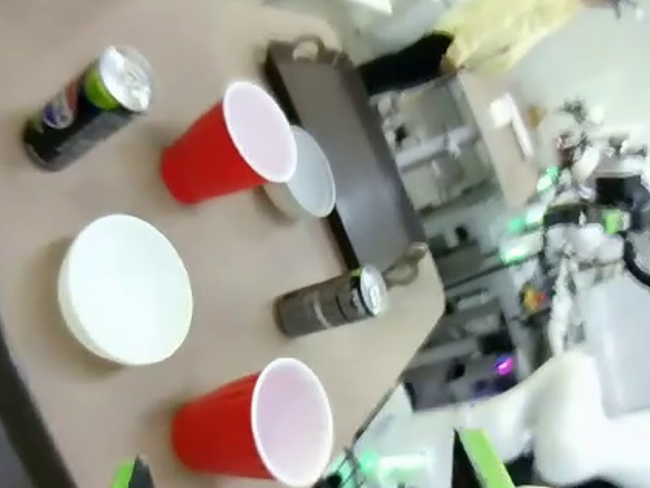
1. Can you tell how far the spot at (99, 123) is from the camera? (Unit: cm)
Around 35.8 cm.
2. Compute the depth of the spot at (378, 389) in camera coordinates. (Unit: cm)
Around 74.7 cm.
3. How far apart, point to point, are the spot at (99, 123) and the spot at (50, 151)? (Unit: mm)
Around 60 mm.
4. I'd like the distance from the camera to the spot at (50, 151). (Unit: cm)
Around 38.4 cm.
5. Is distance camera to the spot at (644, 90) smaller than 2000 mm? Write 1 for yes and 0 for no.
0
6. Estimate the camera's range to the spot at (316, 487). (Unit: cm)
Around 78.4 cm.
